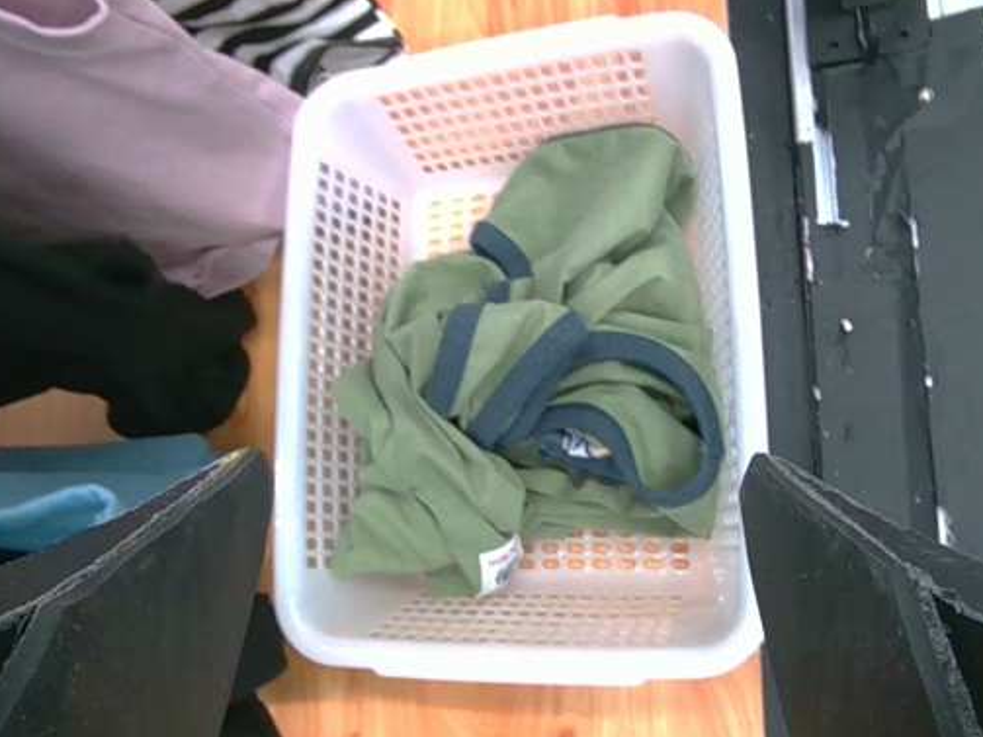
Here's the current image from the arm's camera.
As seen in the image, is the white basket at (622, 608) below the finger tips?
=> yes
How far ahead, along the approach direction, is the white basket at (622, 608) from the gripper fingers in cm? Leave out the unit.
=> 12.1
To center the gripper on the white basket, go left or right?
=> right
